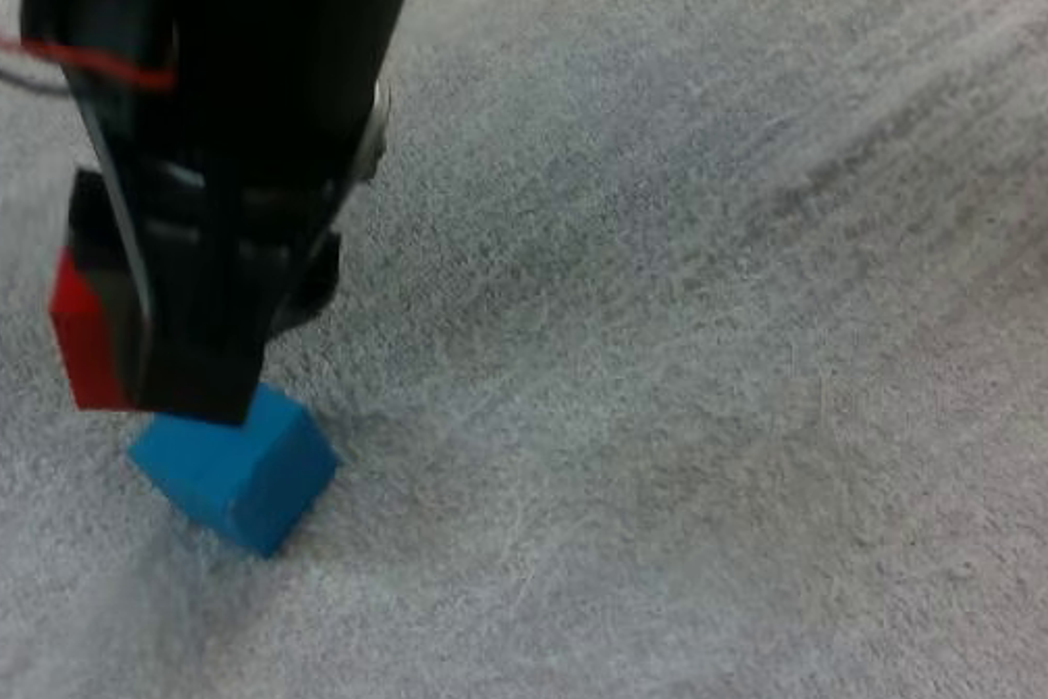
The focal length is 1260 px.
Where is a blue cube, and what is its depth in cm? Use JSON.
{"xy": [246, 479], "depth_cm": 27.7}
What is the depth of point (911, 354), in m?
0.314
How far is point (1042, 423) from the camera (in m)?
0.303
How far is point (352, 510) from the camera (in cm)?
30.3
